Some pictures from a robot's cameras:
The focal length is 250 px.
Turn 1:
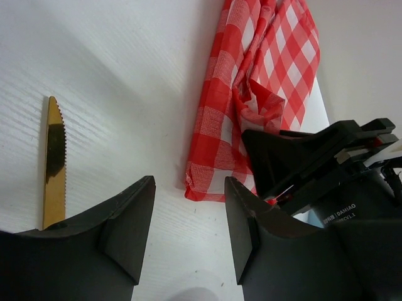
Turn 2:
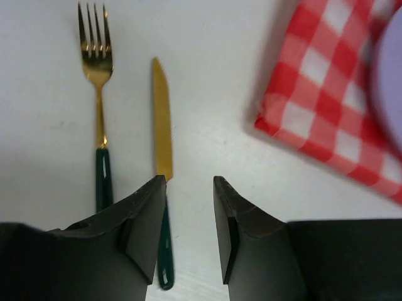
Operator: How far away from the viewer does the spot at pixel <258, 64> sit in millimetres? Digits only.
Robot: 237
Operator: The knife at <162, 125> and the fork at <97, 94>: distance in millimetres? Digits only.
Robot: 57
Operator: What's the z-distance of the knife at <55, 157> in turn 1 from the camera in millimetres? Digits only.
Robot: 154
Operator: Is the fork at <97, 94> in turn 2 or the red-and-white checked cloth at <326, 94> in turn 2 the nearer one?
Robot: fork
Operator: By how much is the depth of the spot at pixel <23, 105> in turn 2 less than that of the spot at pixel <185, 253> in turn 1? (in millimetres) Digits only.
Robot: 76
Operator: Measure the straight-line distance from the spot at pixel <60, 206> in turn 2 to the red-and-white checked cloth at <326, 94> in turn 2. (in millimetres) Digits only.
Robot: 255
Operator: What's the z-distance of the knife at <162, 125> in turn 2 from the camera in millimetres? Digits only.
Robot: 210
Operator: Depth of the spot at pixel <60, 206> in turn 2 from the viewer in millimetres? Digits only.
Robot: 191
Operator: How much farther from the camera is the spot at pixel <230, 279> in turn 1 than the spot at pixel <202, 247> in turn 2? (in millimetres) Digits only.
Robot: 118
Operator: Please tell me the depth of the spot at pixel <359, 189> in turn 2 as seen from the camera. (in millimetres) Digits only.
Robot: 268
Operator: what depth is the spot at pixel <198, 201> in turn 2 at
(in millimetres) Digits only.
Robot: 220
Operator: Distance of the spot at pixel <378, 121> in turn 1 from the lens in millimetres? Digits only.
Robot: 185
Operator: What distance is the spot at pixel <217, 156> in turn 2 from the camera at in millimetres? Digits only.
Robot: 225
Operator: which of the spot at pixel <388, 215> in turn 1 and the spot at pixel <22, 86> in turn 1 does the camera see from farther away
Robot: spot at pixel <388, 215> in turn 1
